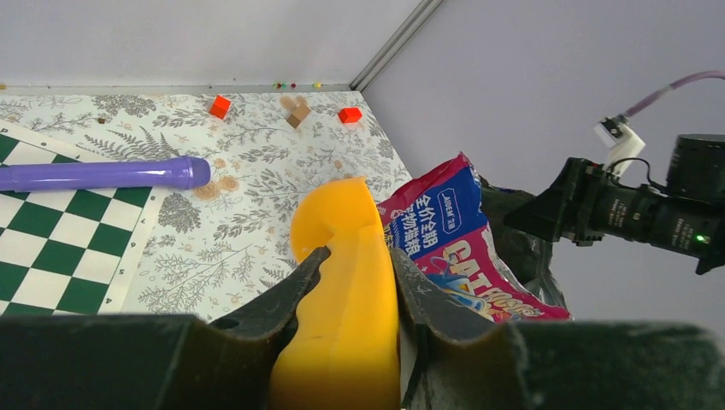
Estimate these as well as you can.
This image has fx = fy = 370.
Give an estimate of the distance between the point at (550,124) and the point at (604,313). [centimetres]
40.4 centimetres
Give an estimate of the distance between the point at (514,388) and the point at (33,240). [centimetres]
53.2 centimetres
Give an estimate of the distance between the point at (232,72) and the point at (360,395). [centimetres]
72.6 centimetres
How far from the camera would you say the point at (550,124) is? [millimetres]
725 millimetres
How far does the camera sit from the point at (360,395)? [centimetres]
6.7 centimetres
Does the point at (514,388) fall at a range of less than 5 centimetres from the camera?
Yep
